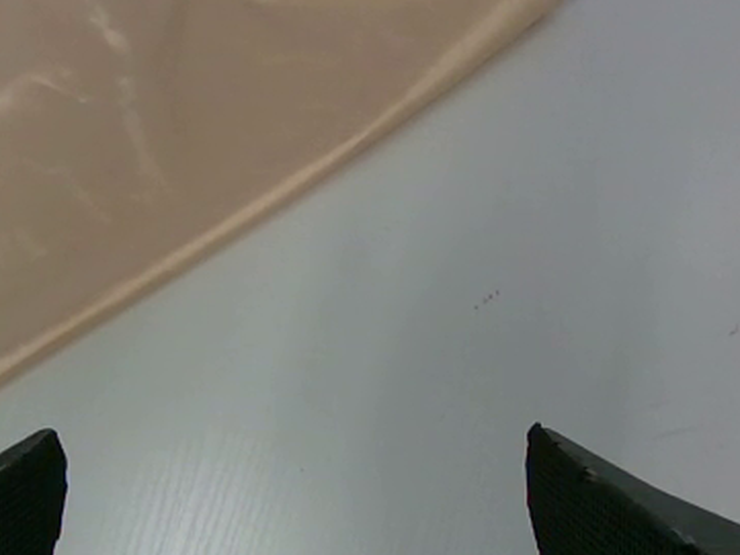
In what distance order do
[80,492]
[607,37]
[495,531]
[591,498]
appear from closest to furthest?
[591,498]
[495,531]
[80,492]
[607,37]

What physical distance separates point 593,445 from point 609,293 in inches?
2.74

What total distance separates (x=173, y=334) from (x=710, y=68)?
0.290 metres

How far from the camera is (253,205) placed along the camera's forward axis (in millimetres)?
416

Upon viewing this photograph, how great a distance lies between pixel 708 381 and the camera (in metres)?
0.355

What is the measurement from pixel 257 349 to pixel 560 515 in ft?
0.906

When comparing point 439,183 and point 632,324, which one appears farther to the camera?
point 439,183

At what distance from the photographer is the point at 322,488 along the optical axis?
366 millimetres

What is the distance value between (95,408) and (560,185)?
0.255 meters

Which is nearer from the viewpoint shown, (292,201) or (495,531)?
(495,531)

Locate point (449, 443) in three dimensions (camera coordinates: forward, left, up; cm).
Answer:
(36.4, -3.6, -7.6)

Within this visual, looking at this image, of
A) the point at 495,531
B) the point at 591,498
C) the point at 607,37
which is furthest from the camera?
the point at 607,37

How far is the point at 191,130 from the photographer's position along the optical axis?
437 mm

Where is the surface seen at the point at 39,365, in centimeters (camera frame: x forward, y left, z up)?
(40.8, 17.5, -4.6)

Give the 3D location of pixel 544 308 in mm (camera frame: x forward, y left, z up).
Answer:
(376, -79, -15)

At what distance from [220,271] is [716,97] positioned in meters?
0.252

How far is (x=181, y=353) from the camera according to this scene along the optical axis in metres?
0.398

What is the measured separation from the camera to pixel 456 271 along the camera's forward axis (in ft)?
1.276

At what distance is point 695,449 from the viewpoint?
0.347 m

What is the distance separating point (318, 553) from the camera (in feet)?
1.170

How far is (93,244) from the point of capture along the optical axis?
0.425 m

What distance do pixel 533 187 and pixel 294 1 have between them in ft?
0.564

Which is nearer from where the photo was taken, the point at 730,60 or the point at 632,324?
the point at 632,324
